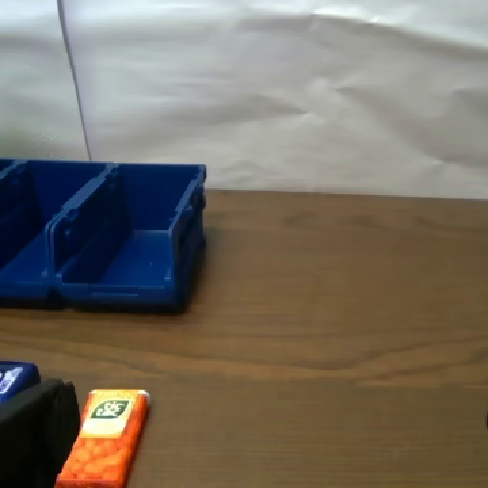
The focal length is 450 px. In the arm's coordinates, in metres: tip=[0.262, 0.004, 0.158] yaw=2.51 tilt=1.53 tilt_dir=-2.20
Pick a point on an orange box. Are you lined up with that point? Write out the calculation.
Orange box: at (98, 462)
Where the gripper would land, going straight down: below the image
Offset right in the image ≈ -0.102 m
Offset up in the image ≈ 0.077 m
Image right, in the arm's axes = (cos(yaw), sin(yaw)) = (cos(2.51), sin(2.51)) = (-0.807, 0.590)
Image up, in the arm's axes = (-sin(yaw), cos(yaw)) = (-0.590, -0.807)
Move = offset right × image right + offset up × image up = -0.102 × (-0.807, 0.590) + 0.077 × (-0.590, -0.807) = (0.037, -0.122) m
Target = tip + move = (0.262, 0.004) + (0.037, -0.122) = (0.299, -0.118) m
Length of the move = √(0.037² + (-0.122)²) = 0.127 m
Lined up (within 0.02 m)? 0.127 ≥ 0.02, so no
